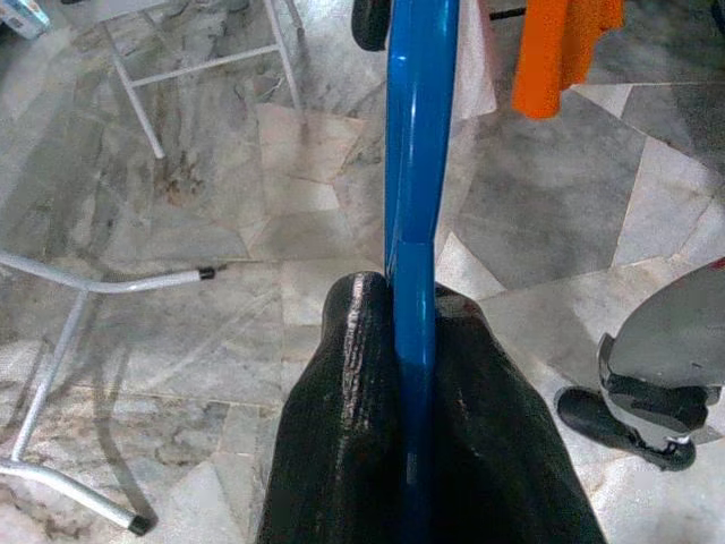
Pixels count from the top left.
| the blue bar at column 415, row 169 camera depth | 3 inches |
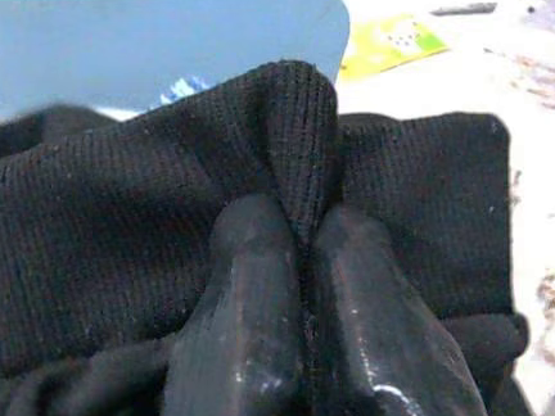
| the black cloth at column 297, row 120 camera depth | 4 inches |
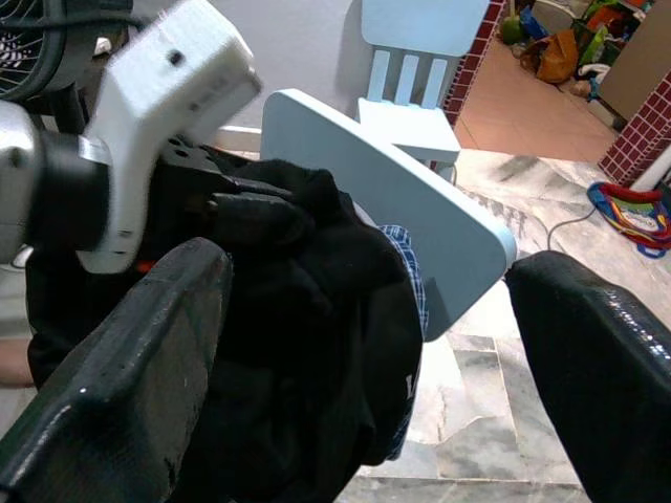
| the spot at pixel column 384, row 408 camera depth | 13 inches |
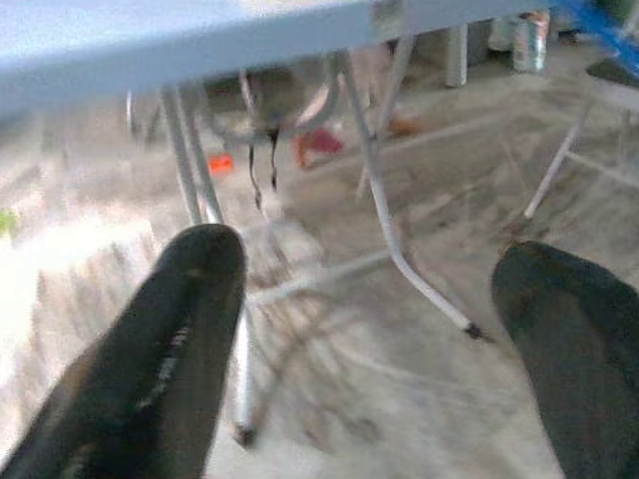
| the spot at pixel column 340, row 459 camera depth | 35 inches |
